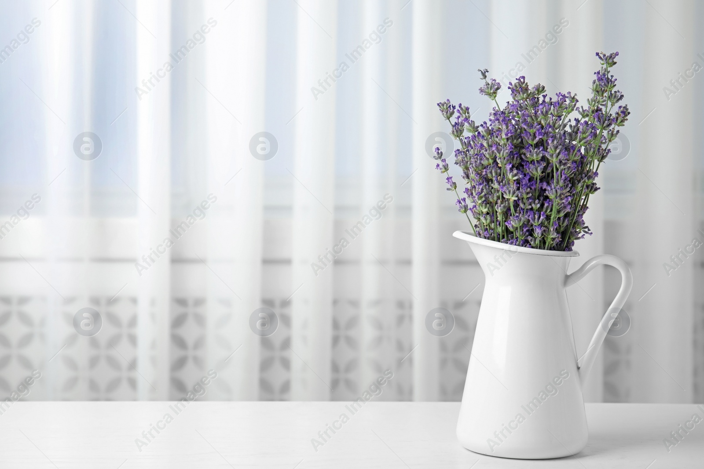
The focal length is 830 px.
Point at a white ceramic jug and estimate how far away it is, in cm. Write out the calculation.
Position in the image: (529, 354)
Edges: (518, 457), (539, 250)
Size in the image = sqrt((539 - 518)^2 + (457 - 250)^2) = 208 px
Physical size: about 21.3 cm
Depth = focal length * physical size / size in the image = 830 * 21.3 / 208 = 85.0 cm
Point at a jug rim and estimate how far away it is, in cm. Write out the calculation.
Position in the image: (512, 248)
Edges: (452, 234), (577, 255)
Size in the image = sqrt((577 - 452)^2 + (255 - 234)^2) = 127 px
Physical size: about 12.9 cm
Depth = focal length * physical size / size in the image = 830 * 12.9 / 127 = 84.3 cm
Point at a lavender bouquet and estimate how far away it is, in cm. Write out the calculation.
Position in the image: (533, 160)
Edges: (471, 228), (617, 52)
Size in the image = sqrt((617 - 471)^2 + (228 - 52)^2) = 229 px
Physical size: about 22.9 cm
Depth = focal length * physical size / size in the image = 830 * 22.9 / 229 = 83.0 cm
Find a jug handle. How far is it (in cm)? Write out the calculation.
Position in the image: (608, 314)
Edges: (583, 383), (610, 255)
Size in the image = sqrt((610 - 583)^2 + (383 - 255)^2) = 131 px
Physical size: about 13.6 cm
Depth = focal length * physical size / size in the image = 830 * 13.6 / 131 = 86.2 cm
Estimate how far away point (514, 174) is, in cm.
82.2
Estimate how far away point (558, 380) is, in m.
0.841
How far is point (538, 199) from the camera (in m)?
0.830
